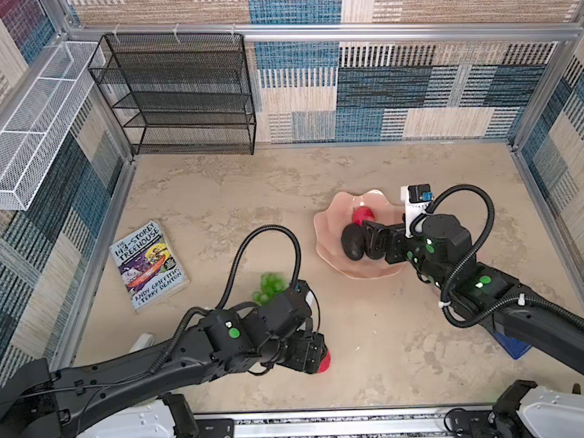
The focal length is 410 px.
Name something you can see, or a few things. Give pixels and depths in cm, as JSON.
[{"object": "white wire mesh basket", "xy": [9, 173], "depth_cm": 71.8}, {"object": "black wire shelf rack", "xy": [172, 94], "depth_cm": 112.9}]
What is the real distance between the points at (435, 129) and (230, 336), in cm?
93.1
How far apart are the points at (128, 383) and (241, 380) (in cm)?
39.7
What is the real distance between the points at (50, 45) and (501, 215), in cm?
116.0
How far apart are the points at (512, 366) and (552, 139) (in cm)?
61.9
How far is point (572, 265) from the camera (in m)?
1.02
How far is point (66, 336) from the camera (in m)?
0.94
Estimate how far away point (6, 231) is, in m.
0.77
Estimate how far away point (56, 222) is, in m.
0.92
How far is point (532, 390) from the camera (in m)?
0.66
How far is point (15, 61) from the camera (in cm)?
80.7
